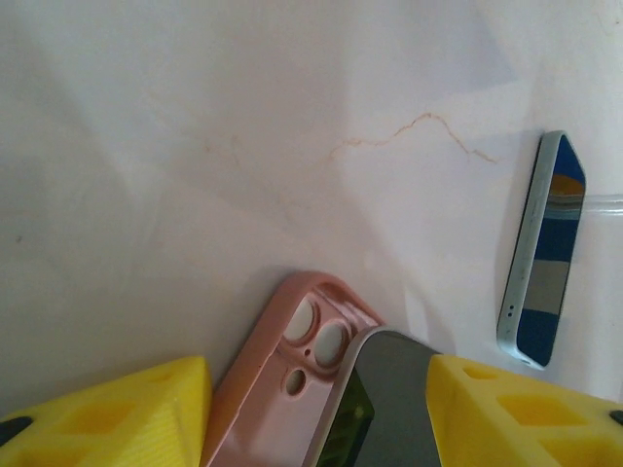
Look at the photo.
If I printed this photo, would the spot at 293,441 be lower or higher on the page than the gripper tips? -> lower
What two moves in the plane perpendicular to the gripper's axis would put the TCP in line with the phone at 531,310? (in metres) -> 0.129 right, 0.069 down
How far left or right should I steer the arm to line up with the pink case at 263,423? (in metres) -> 0.016 left
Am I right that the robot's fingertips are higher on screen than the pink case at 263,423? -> yes
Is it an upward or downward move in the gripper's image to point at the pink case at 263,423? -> down
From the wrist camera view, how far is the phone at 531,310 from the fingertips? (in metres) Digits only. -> 0.187
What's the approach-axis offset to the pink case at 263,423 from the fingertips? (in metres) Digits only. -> 0.008
